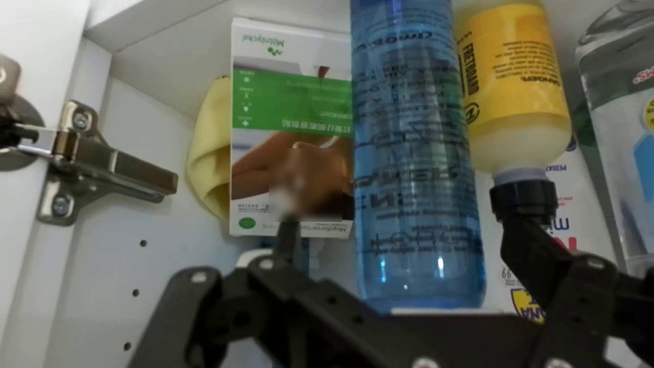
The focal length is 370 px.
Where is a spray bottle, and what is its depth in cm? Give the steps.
Pixel: (417, 153)
Edges: (354, 157), (468, 150)
Apparent size = sqrt((468 - 354)^2 + (157 - 150)^2) = 114 px
Real size: about 4.3 cm
Depth = focal length * real size / apparent size = 370 * 4.3 / 114 = 14.0 cm
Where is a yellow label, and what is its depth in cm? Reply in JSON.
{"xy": [511, 55], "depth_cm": 16.6}
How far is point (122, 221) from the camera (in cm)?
23.5
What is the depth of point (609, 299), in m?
0.091
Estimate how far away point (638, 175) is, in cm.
16.9
